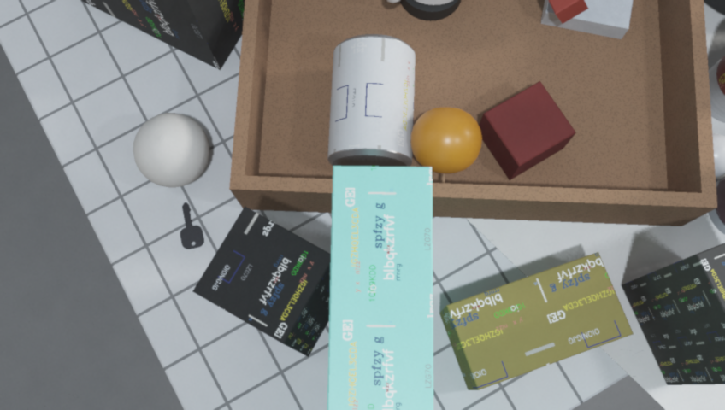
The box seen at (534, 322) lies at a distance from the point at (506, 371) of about 1.8 inches.
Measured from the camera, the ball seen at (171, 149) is 25.9 inches away.
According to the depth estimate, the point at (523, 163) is 26.2 inches from the camera.
